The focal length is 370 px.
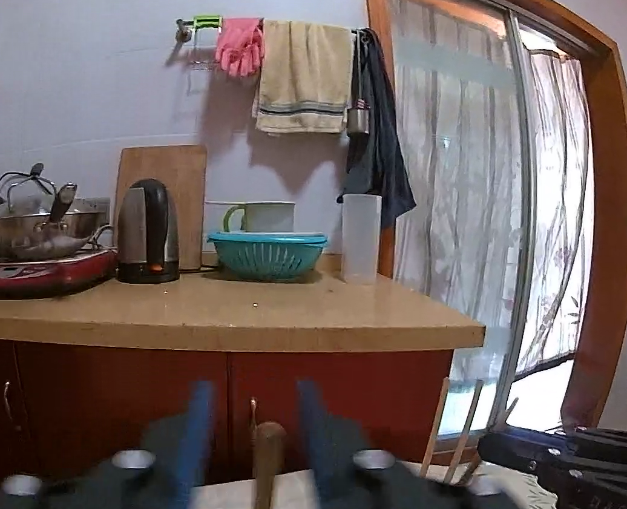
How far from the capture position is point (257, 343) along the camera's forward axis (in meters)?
0.493

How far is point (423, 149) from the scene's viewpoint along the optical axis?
137.6 centimetres

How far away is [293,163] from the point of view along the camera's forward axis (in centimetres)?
105.2

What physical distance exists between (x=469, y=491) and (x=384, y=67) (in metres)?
1.116

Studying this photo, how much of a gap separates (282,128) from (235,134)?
147mm

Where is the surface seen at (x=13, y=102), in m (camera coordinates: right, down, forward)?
(-0.946, -0.547, 0.856)

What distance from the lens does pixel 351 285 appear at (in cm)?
84.6

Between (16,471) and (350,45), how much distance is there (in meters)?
1.330

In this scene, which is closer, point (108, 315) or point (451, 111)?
point (108, 315)

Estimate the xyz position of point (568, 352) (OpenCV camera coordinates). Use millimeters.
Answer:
(1455, 481, 1679)

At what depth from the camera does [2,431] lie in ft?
1.434

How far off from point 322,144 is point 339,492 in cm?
106.0

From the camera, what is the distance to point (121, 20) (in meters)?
0.908

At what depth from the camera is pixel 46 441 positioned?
0.457 metres

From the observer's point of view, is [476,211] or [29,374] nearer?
[29,374]

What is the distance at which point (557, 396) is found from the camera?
166.8 centimetres

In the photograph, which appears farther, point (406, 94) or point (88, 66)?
point (406, 94)
